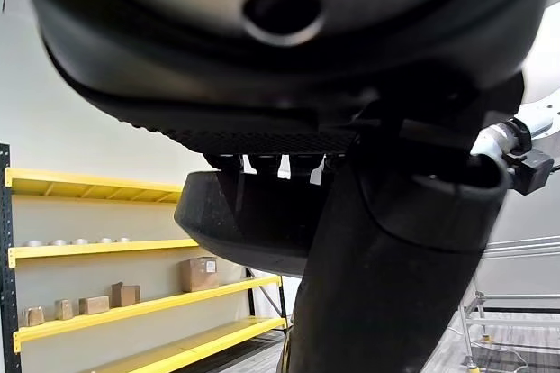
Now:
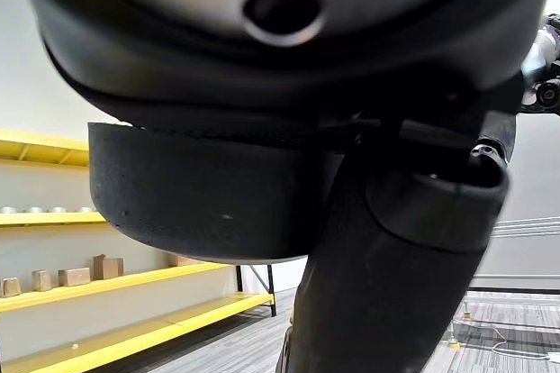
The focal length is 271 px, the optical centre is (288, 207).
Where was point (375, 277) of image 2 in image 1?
on the gripper
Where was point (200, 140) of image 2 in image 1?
moved
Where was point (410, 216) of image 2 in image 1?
on the gripper
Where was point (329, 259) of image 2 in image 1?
on the gripper
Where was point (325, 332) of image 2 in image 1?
on the gripper
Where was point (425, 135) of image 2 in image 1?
on the gripper
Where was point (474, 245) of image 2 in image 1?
on the gripper
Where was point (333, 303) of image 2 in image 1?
on the gripper
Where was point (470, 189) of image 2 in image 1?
on the gripper
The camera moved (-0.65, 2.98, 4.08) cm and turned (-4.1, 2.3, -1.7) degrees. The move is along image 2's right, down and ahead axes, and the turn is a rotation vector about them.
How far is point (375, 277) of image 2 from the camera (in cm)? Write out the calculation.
Match in image 1: it moves with the camera, so can't triangulate
Estimated depth ≈ 7.0 cm
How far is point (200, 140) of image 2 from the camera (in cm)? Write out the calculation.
Match in image 1: it moved, so can't triangulate
Estimated depth ≈ 7.7 cm
